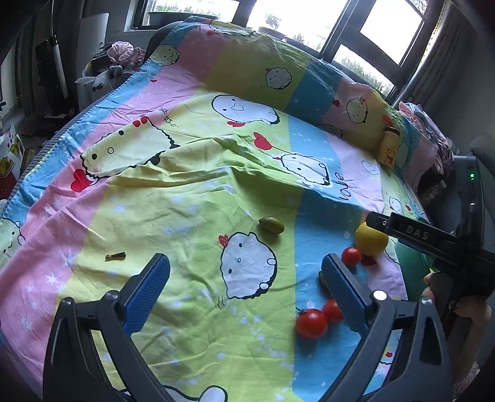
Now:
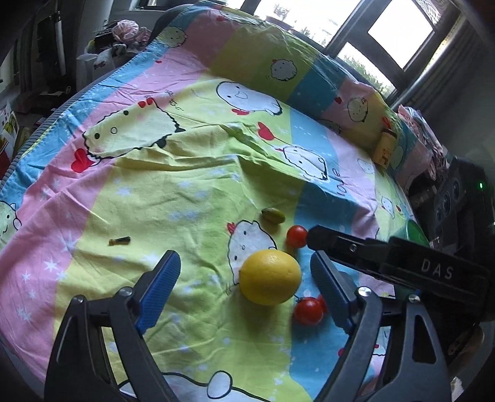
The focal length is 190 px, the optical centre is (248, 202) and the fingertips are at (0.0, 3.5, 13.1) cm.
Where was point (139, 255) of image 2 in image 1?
[132, 269]
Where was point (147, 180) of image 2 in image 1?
[142, 197]
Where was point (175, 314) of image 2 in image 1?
[166, 328]
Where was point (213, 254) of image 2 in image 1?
[203, 267]
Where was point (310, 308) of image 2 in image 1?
[313, 320]
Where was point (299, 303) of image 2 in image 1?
[301, 315]
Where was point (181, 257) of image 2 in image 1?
[172, 267]
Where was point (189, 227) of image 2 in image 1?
[181, 242]
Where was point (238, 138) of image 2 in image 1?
[233, 150]
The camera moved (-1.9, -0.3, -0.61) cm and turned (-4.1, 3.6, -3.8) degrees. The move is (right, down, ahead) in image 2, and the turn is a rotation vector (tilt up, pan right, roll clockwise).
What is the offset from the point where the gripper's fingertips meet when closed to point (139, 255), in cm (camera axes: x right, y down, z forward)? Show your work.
Same point in image 1: (132, 269)
Lens distortion: too large to triangulate
Depth ≈ 13.8 cm
Right of the camera ≈ -9.2 cm
Down from the camera ≈ 4.5 cm
Offset = (right, down, depth) − fingertips = (-9.2, 4.5, 13.8) − (0.0, 3.5, 13.1) = (-9.2, 1.0, 0.7) cm
Between the fingers? no
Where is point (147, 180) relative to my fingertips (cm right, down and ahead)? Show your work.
Same point in image 1: (142, 197)
Lens distortion: too large to triangulate
Depth ≈ 18.6 cm
Right of the camera ≈ -11.0 cm
Down from the camera ≈ -2.4 cm
Offset = (right, down, depth) − fingertips = (-11.0, -2.4, 18.6) − (0.0, 3.5, 13.1) = (-11.0, -5.9, 5.5) cm
Between the fingers? no
